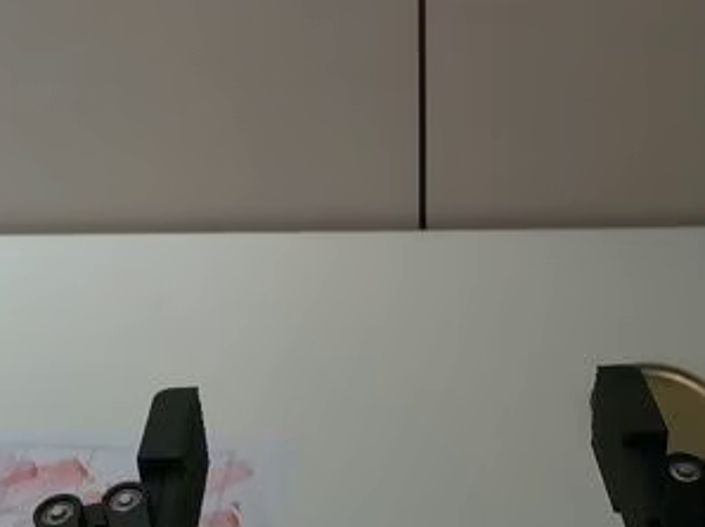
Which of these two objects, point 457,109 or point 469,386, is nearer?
point 469,386

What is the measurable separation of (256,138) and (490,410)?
22.6 centimetres

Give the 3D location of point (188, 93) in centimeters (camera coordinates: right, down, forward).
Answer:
(-10.0, -10.4, 56.4)

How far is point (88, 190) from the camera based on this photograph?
0.60 metres

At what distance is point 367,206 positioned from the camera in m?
0.60

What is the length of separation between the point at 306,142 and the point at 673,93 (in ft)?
0.74

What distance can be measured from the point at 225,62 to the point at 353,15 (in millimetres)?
83

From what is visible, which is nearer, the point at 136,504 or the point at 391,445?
the point at 136,504

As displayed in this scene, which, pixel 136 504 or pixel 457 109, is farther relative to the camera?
pixel 457 109

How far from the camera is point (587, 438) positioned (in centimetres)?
45.5

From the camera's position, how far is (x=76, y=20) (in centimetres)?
54.2

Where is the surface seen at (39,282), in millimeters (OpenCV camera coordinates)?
(-185, 10, 559)

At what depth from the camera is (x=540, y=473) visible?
0.44 meters

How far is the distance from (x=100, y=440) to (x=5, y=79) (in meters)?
0.24

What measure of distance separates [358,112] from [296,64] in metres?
0.05

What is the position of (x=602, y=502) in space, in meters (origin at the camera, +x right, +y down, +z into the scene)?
(0.112, 0.106, 0.425)

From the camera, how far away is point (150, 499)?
0.16 meters

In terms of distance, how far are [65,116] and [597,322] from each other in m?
0.34

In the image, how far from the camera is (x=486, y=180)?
0.59 meters

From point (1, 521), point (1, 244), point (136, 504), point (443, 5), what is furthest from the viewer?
point (1, 244)

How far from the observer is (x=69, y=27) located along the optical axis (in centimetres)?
54.5

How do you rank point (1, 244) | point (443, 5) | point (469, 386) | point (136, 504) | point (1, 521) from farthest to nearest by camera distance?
point (1, 244) → point (443, 5) → point (469, 386) → point (1, 521) → point (136, 504)

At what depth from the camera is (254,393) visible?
18.96 inches
